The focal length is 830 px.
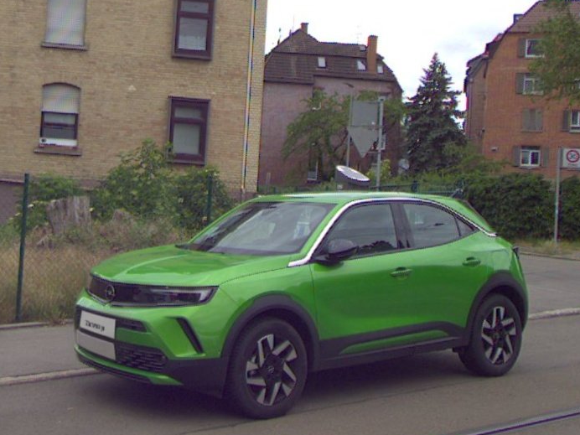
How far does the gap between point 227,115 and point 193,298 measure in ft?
68.5

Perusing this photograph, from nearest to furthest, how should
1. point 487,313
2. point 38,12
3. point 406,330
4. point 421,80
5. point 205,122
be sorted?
point 406,330 < point 487,313 < point 38,12 < point 205,122 < point 421,80

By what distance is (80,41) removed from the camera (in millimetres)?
24566

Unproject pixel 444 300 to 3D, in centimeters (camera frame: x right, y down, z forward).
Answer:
(120, 64, 716)

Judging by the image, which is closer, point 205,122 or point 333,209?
point 333,209

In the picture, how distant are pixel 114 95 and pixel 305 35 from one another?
5449 centimetres

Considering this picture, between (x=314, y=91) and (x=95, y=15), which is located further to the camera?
(x=314, y=91)

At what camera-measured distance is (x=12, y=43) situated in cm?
2402

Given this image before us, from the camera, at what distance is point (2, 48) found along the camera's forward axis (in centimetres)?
2394

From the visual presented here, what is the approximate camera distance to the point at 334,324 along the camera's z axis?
20.4 ft

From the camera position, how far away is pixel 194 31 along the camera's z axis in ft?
84.0

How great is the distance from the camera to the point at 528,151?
79.8 meters

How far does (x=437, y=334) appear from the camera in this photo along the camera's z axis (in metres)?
7.22

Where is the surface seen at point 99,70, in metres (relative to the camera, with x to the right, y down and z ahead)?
(-5.85, -4.35, 24.83)

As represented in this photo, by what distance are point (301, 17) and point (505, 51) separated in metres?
18.3

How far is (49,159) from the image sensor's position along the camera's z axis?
24459 millimetres

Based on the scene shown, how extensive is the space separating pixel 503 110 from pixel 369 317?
7229cm

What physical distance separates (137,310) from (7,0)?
21.1 meters

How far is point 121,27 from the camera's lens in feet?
82.0

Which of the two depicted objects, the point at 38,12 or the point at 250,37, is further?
the point at 250,37

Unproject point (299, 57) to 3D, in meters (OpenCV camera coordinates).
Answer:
(0.73, -13.89, 75.84)

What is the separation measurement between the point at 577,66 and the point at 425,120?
32.9m

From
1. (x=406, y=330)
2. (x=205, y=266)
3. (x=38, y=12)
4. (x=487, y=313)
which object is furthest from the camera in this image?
(x=38, y=12)
